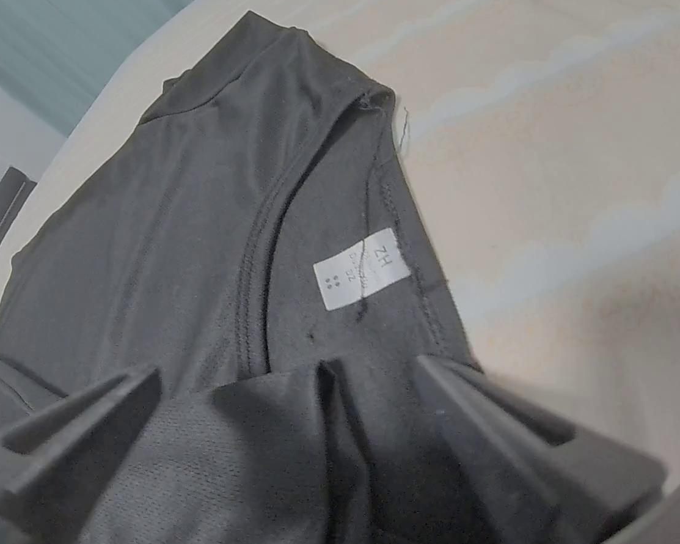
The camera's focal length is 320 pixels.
closest between point (315, 225) and point (520, 282):
point (520, 282)
straight-line distance point (142, 154) to point (520, 282) (millimeters):
302
estimated depth of point (41, 42) (millimeters):
1016
